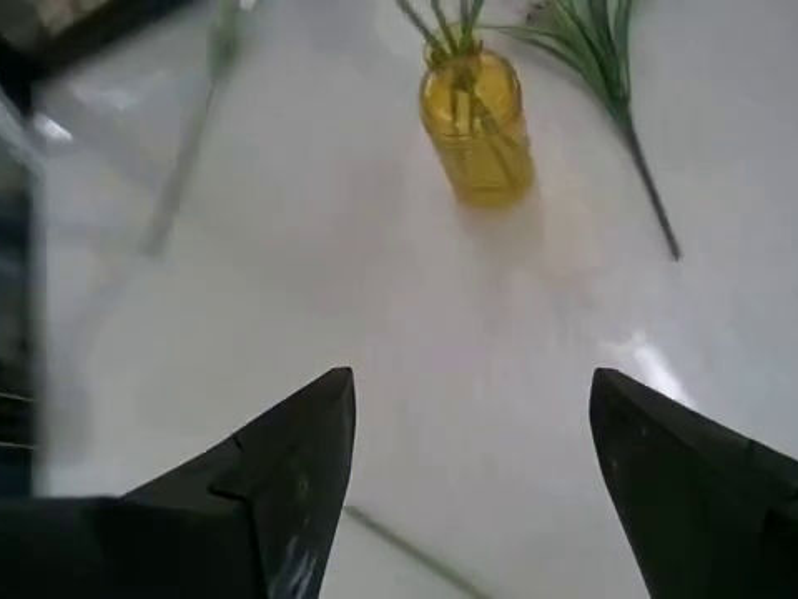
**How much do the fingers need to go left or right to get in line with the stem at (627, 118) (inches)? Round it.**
right: 5 in

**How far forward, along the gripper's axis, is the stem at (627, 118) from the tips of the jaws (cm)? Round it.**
32 cm

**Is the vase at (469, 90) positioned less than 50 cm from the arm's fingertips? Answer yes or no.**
yes

